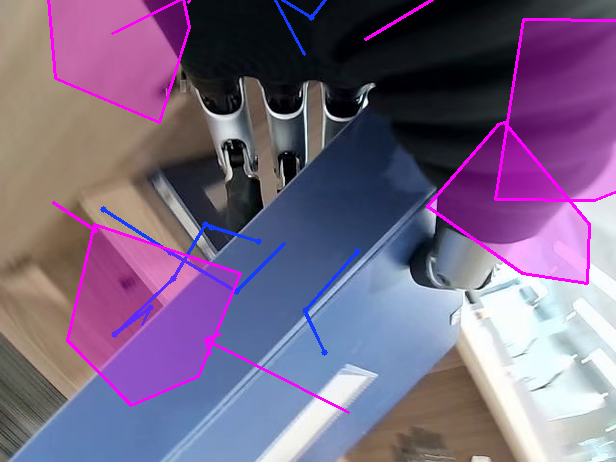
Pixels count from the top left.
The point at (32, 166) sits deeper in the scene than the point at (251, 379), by 20.8 centimeters.
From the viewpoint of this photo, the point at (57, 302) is 61.6 centimeters away.
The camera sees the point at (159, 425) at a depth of 8.9 centimeters.
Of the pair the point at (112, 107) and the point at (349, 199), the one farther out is the point at (112, 107).
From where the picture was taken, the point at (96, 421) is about 9.1 centimeters away.
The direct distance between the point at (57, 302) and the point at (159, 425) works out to 71.1 centimeters.
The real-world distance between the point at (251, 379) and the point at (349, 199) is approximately 6.2 centimeters.
